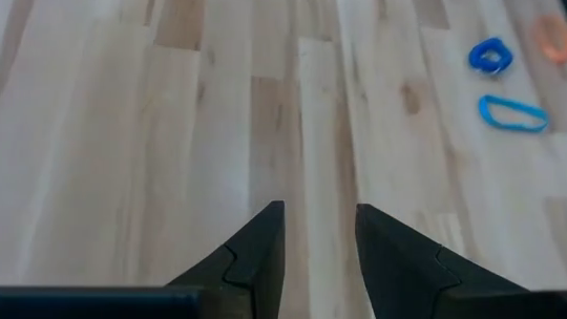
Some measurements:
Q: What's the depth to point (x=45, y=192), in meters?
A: 0.226
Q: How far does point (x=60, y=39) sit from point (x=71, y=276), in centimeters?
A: 18.5
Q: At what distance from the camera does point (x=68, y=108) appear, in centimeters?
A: 25.2
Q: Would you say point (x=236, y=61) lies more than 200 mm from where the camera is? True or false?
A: True
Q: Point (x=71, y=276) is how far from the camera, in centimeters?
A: 21.0
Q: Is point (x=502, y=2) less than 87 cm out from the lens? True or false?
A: True
